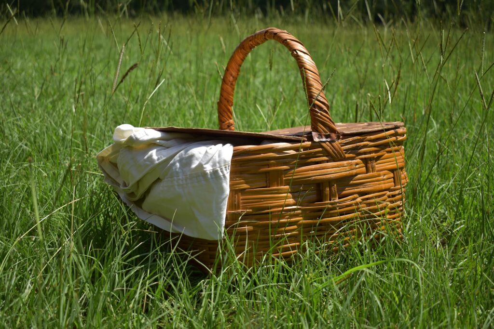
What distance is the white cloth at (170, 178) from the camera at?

98.6 cm.

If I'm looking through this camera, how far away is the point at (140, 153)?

102.7 cm.

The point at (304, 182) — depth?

102.0 cm.

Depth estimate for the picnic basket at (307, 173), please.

101.6 cm.

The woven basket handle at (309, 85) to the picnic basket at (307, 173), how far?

12.8 cm.

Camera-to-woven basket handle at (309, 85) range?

103.5 cm.

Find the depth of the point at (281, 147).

99.6 cm.

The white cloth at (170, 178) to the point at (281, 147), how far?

15.8 cm.

